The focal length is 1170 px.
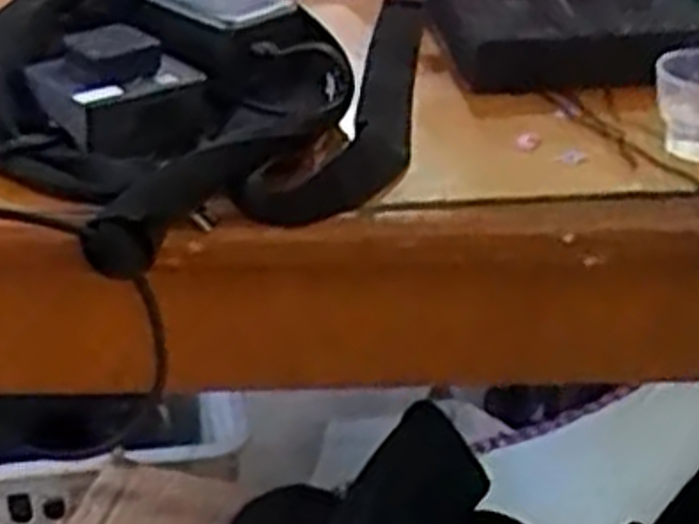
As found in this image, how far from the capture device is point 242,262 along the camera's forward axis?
575mm

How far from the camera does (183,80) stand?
0.63m

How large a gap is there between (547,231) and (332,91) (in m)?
0.16

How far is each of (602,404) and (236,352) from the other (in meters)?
0.59

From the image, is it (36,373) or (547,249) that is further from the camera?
(36,373)

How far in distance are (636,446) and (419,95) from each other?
1.657 feet

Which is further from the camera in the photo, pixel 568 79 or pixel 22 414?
pixel 22 414

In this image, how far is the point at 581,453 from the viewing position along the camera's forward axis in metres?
1.08

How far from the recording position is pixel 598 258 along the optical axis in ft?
1.86

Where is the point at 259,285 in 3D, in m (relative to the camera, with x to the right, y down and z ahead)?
(-0.045, 0.012, 0.583)

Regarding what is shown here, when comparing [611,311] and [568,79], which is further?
[568,79]

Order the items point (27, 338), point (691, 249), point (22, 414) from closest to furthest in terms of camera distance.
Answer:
point (691, 249) < point (27, 338) < point (22, 414)

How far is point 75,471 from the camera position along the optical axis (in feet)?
2.81

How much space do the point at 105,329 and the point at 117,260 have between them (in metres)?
0.12

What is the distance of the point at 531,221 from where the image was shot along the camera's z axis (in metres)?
0.57

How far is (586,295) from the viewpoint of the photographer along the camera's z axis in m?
0.58

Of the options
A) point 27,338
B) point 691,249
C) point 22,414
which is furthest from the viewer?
point 22,414

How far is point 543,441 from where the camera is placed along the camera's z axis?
1093 mm

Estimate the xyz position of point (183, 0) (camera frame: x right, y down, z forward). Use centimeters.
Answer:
(-10.1, -15.9, 71.0)

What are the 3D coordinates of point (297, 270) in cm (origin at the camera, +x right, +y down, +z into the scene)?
(-2.6, 0.4, 58.0)

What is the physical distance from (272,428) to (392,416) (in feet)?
0.50

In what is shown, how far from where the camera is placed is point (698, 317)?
0.57 m

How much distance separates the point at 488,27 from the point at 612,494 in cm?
50.3
